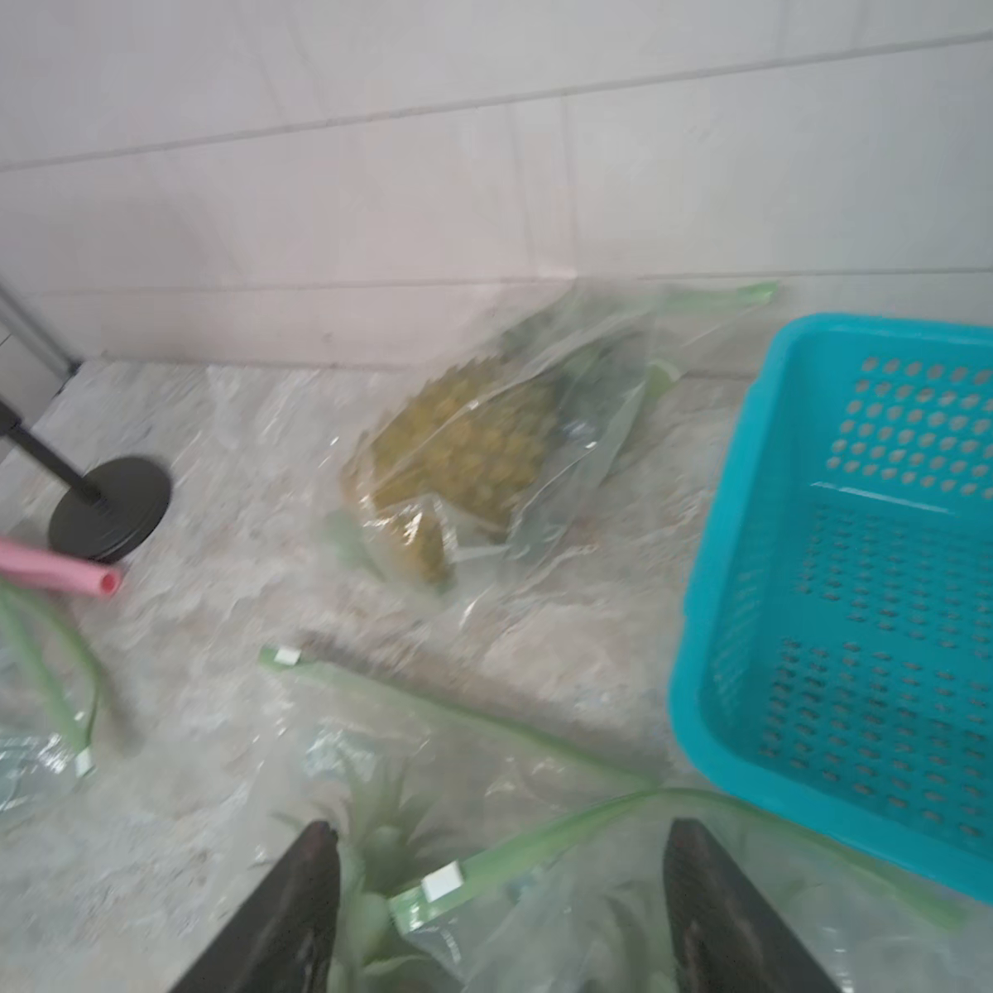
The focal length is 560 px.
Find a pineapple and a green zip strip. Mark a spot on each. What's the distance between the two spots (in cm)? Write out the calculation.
Pineapple: at (455, 453), depth ≈ 32.7 cm
Green zip strip: at (930, 908), depth ≈ 26.3 cm
Offset in the image plane ≈ 31.0 cm
Depth offset = 32.7 - 26.3 = 6.4 cm
Distance = √(offset in the image plane² + depth offset²) = √(31.0² + 6.4²) = 31.7 cm
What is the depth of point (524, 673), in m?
0.365
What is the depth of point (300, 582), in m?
0.443
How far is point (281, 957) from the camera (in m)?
0.066
